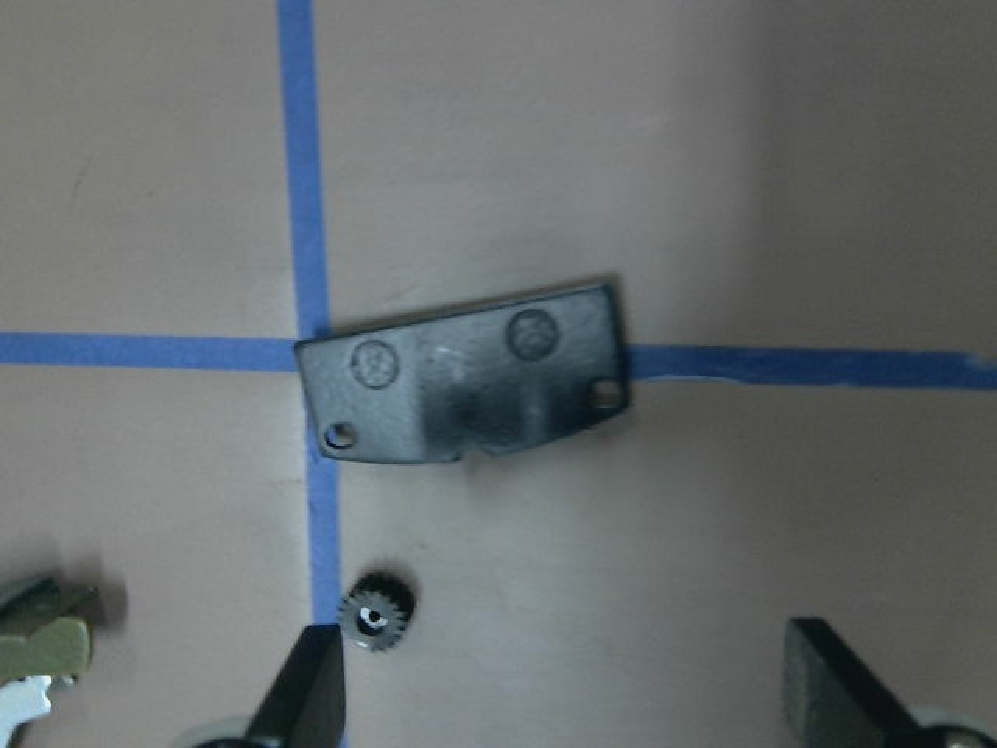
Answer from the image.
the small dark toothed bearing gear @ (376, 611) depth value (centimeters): 22.2
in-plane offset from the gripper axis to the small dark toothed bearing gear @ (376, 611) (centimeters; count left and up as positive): (5.2, -2.2)
